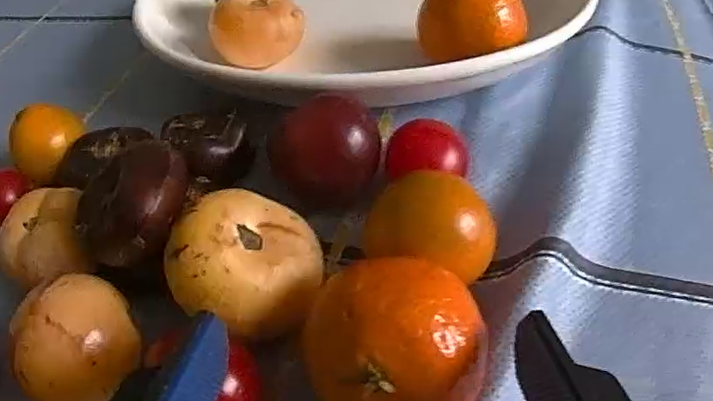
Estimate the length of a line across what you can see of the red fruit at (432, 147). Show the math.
Actual span ≈ 2.9 cm
Endpoints: (386, 150), (466, 145)
Apparent span = √((466 − 386)² + (150 − 145)²) = 80 px
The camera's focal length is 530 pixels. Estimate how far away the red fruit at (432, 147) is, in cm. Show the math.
Distance from the camera = focal length × actual span ÷ apparent span = 530 × 2.9 ÷ 80 = 19.2 cm
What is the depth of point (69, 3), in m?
0.382
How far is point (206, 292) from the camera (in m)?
0.136
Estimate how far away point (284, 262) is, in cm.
14.5
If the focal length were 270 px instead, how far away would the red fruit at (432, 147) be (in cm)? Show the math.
Distance from the camera = focal length × actual span ÷ apparent span = 270 × 2.9 ÷ 80 = 9.8 cm
